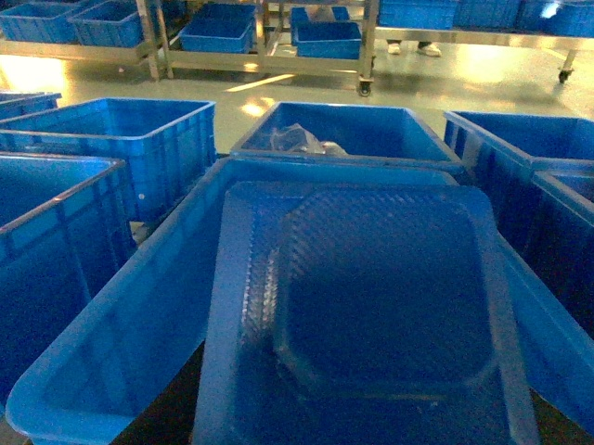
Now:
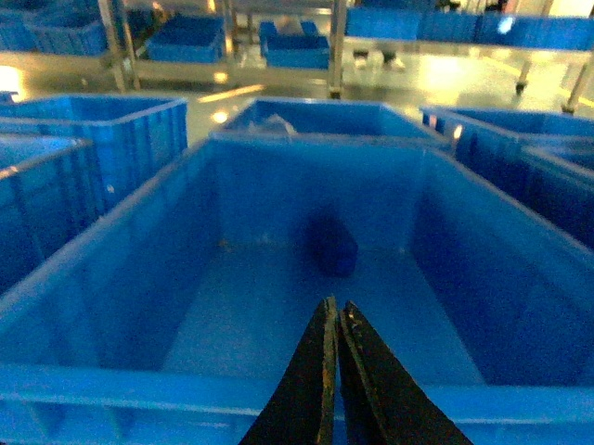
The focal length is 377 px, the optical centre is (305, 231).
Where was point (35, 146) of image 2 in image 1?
[76, 165]
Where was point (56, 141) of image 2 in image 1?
[94, 162]
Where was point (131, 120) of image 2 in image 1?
[161, 132]
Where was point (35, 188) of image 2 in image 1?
[76, 212]
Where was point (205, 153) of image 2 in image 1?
[224, 175]
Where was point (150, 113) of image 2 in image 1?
[179, 122]
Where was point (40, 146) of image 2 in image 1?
[80, 167]
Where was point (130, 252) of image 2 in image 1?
[153, 287]
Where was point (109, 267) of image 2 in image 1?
[134, 305]
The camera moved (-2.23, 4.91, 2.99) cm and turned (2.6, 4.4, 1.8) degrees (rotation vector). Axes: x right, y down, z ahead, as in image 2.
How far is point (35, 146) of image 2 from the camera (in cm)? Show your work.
Same point in image 1: (76, 165)
Lens distortion: small
With the camera's turn undone = (76, 165) rotated by (-2.6, -4.4, -1.8) degrees = (34, 188)
Parallax in y = 188 - 146 = 42 px
Pixels from centre = 188 - 231 = -43 px
Depth = (focal length * move down - pixels from centre * move ahead) / parallax = (377 * 4.91 - (-43) * 2.99) / 42 = (1851.07 - (-128.57)) / 42 = 1979.64 / 42 = 47.1 cm
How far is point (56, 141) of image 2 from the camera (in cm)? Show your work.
Same point in image 1: (94, 162)
Lens distortion: small
With the camera's turn undone = (94, 162) rotated by (-2.6, -4.4, -1.8) degrees = (54, 184)
Parallax in y = 184 - 141 = 43 px
Pixels from centre = 184 - 231 = -47 px
Depth = (focal length * move down - pixels from centre * move ahead) / parallax = (377 * 4.91 - (-47) * 2.99) / 43 = (1851.07 - (-140.53)) / 43 = 1991.6 / 43 = 46.3 cm
